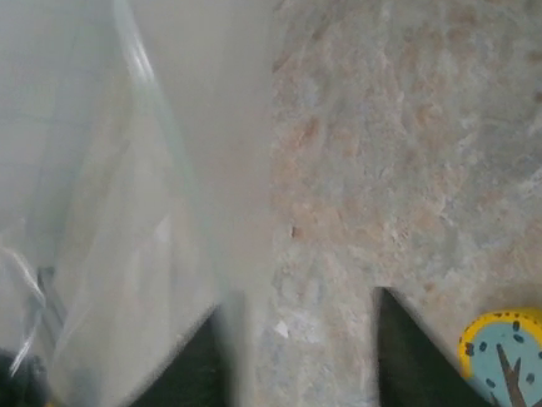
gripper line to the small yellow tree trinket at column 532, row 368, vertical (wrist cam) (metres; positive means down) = 0.071
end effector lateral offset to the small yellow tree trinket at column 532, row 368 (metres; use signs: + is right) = 0.078
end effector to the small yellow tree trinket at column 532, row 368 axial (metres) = 0.046
